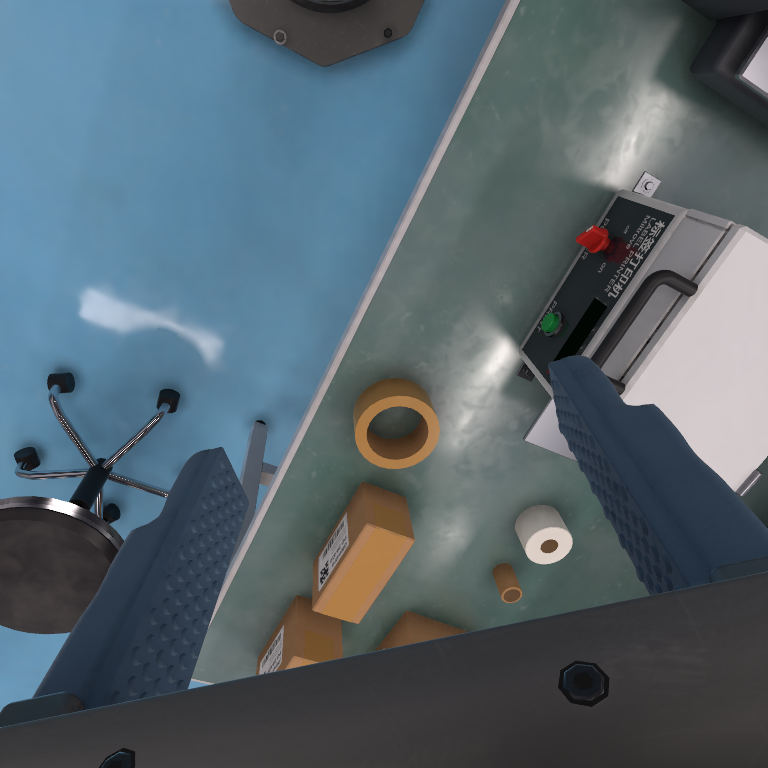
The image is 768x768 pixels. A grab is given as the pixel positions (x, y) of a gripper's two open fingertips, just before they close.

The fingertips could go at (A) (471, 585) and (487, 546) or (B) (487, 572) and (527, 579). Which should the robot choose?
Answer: B

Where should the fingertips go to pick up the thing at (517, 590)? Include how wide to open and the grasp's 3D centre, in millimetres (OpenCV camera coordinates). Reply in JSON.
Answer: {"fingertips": [[489, 584], [522, 573]], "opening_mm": 52, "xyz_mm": [183, 294, 870]}

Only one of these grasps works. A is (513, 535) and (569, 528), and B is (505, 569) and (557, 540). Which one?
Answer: A

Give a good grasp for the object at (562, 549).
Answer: [[513, 543], [570, 518]]

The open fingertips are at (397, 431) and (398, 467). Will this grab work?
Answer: Yes

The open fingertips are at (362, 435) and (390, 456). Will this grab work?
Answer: No

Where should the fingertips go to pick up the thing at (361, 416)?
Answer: [[342, 431], [384, 429]]

